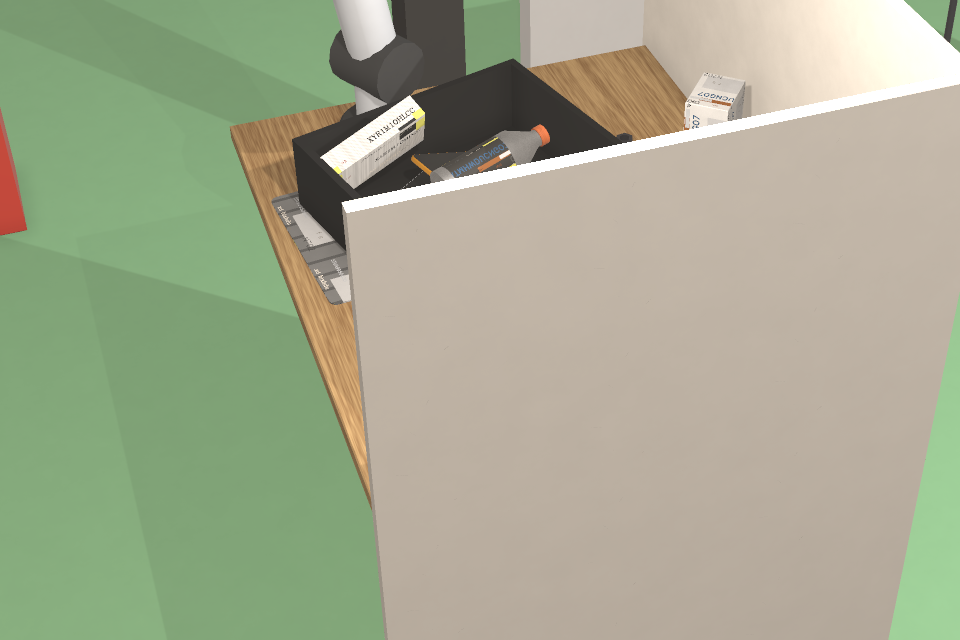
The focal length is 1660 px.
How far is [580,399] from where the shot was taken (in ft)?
6.52

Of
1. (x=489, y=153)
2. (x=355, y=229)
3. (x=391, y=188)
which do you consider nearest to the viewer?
(x=355, y=229)

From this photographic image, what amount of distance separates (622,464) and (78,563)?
1499mm

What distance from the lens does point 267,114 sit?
14.446 ft

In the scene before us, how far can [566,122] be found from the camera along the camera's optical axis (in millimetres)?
2554

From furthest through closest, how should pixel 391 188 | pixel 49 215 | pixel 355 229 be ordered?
1. pixel 49 215
2. pixel 391 188
3. pixel 355 229

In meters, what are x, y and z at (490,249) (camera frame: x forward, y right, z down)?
(1.800, 0.011, -0.077)

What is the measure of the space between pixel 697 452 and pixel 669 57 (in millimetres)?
925

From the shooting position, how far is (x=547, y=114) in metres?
2.60

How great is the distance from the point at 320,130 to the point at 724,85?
0.61 meters

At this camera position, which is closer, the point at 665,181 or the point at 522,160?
the point at 665,181

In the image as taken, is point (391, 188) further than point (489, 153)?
Yes

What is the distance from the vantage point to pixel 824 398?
2.13 m

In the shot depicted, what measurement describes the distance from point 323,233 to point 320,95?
2.03 meters

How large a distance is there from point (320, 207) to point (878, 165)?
913 mm

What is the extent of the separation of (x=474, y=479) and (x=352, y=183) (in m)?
0.66

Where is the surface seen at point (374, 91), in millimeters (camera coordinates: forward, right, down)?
(2573, -164, -355)

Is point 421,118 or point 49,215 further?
point 49,215

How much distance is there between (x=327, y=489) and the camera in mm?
3337

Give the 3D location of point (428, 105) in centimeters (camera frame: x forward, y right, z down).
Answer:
(258.6, -8.0, -33.5)

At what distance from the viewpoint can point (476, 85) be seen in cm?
261.9

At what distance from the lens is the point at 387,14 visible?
2532 millimetres

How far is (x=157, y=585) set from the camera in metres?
3.15
